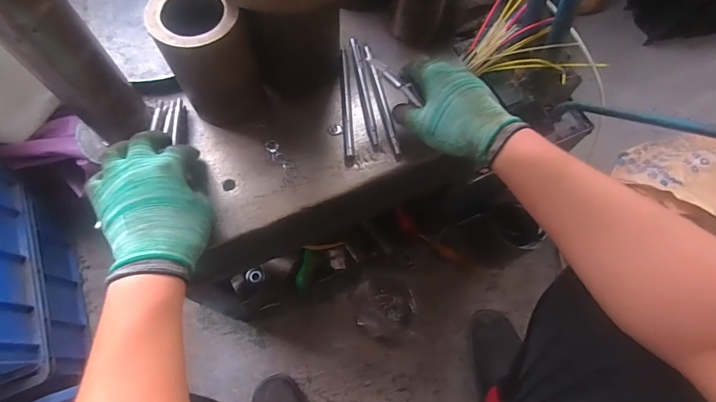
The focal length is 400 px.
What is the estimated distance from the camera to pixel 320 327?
80.4 centimetres

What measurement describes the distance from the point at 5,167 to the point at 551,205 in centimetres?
87.5

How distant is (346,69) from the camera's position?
522 millimetres

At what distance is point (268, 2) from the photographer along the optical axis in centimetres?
35.2

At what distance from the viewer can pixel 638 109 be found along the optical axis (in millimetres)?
1132

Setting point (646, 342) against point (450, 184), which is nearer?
point (646, 342)

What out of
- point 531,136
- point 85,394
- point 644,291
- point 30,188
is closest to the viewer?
point 85,394

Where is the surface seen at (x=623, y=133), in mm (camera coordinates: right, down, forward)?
(584, -150, 871)

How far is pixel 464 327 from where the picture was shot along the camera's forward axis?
83.7 cm

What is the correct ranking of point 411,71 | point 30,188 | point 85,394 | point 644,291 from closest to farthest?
point 85,394
point 644,291
point 411,71
point 30,188

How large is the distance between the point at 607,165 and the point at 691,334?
27.41 inches

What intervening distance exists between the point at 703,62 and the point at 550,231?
1.173 metres

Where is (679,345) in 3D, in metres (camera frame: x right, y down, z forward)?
(0.260, 0.117, 0.320)

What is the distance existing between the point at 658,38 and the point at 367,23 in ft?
3.619

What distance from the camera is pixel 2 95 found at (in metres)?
0.709

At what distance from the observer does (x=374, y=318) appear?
2.479 feet

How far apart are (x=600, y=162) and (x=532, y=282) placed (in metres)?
0.335

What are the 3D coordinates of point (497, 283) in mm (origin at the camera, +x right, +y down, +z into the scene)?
(301, 178, 853)

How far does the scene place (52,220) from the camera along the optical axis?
769mm

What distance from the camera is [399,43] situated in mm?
552

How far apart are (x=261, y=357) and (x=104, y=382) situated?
0.526 m

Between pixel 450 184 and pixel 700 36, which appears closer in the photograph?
pixel 450 184

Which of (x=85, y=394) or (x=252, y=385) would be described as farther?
(x=252, y=385)
